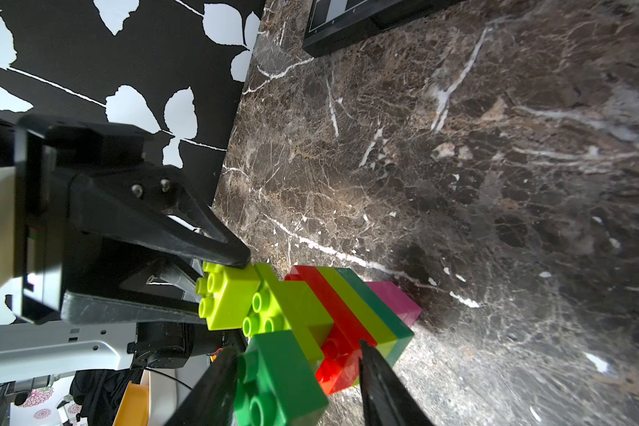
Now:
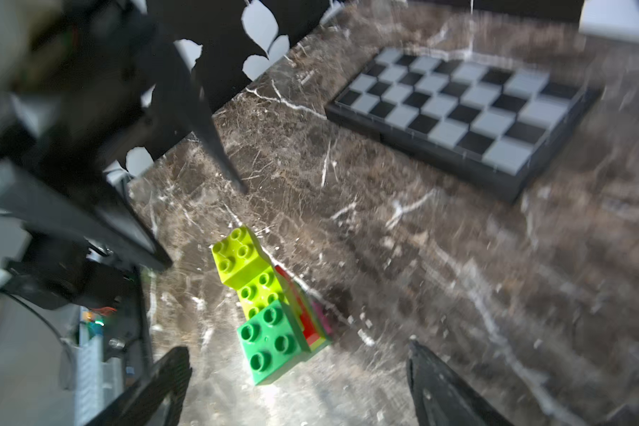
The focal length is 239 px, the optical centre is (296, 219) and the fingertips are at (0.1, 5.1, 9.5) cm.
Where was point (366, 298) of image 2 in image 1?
[444, 244]
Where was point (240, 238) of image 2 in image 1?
[211, 270]
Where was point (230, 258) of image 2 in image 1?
[209, 295]
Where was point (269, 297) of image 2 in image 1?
[266, 326]
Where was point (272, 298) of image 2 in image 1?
[270, 327]
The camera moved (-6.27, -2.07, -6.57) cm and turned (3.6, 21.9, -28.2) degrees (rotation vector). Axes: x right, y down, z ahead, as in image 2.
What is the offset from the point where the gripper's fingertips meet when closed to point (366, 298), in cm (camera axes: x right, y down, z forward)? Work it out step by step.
Same point in image 1: (444, 244)
Lens distortion: small
With the camera's turn undone = (444, 244) rotated by (-3.6, -21.9, 28.2) degrees = (314, 294)
Parallax in x = 314 - 366 = -52 px
Pixels from centre = 314 - 296 = 18 px
Depth = (focal length · move right - pixels from centre · move ahead) / parallax = (239 · (-6.27) - 18 · (-6.57)) / (-52) = (-1498.53 - (-118.26)) / (-52) = -1380.27 / (-52) = 26.5 cm
Right of the camera ≈ 7.8 cm
Down from the camera ≈ 8.2 cm
From the fingertips = (right, down, depth) - fingertips = (7.8, 8.2, 26.5) - (0.1, 5.1, 9.5) = (7.7, 3.1, 17.0) cm
Is that point where the fingertips would close? no
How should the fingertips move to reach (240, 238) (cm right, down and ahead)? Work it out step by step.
Same point in image 1: (211, 270)
Lens distortion: small
With the camera's turn undone = (211, 270) rotated by (-3.6, -21.9, 28.2) degrees = (62, 215)
Parallax in x = 62 - 240 = -178 px
Pixels from centre = 62 - 296 = -234 px
Depth = (focal length · move right - pixels from centre · move ahead) / parallax = (239 · (-6.27) - (-234) · (-6.57)) / (-178) = (-1498.53 - 1537.38) / (-178) = -3035.91 / (-178) = 17.1 cm
Right of the camera = (x - centre x) · depth / focal length = (240 - 296) · 17.1 / 239 = -4.0 cm
Down from the camera = (y - centre y) · depth / focal length = (238 - 219) · 17.1 / 239 = 1.4 cm
From the fingertips = (right, down, depth) - fingertips = (-4.0, 1.4, 17.1) - (0.1, 5.1, 9.5) = (-4.1, -3.7, 7.6) cm
Is that point where the fingertips would close? no
